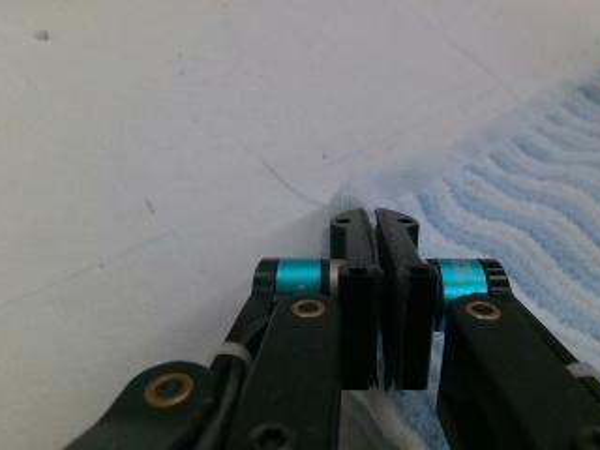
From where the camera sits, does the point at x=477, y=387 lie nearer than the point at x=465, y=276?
yes
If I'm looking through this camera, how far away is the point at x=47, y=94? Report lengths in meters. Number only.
0.156
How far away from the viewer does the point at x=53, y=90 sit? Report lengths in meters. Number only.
0.157
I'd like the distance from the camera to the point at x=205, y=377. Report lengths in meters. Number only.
0.059
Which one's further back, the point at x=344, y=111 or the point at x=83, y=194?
point at x=344, y=111
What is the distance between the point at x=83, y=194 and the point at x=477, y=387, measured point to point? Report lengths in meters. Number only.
0.124
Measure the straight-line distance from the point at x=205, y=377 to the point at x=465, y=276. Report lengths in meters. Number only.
0.053
